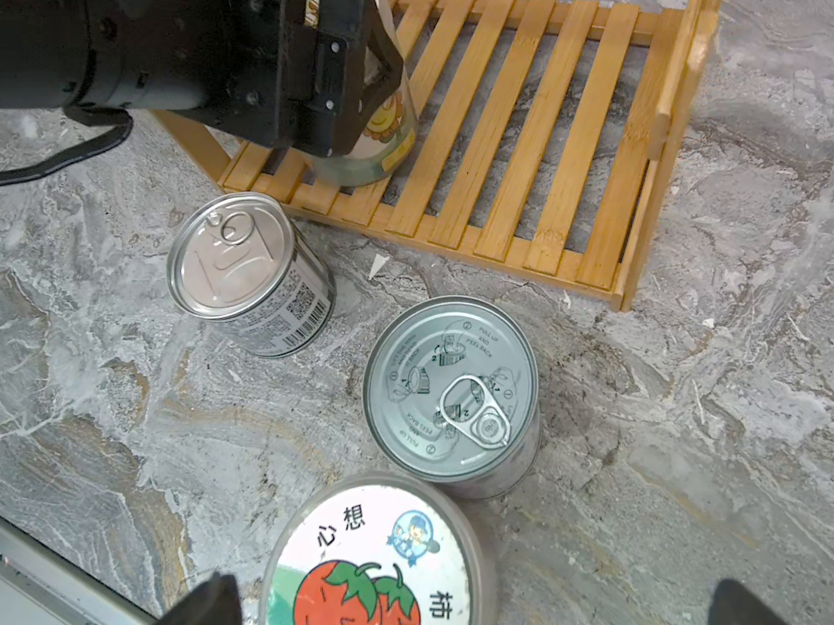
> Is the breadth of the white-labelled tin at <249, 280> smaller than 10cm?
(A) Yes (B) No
(A)
